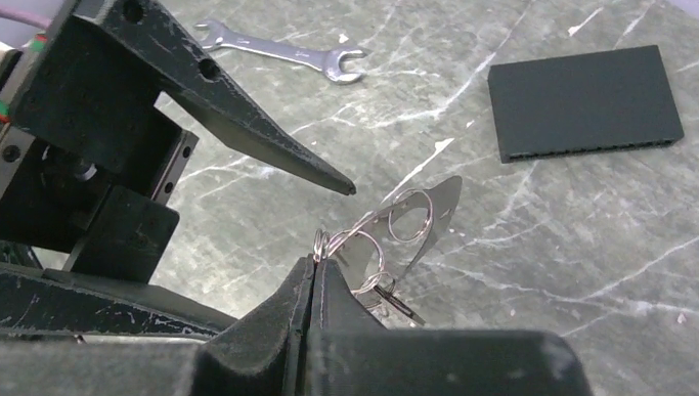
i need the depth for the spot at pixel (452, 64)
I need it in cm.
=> 49.6 centimeters.
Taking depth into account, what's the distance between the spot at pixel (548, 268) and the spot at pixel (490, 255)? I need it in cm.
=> 5.2 centimeters.
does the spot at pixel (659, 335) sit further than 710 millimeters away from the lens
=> Nope.
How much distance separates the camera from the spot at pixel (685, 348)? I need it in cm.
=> 38.2 centimeters.
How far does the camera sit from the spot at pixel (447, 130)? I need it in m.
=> 0.473 meters.
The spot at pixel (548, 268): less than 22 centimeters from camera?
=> Nope.
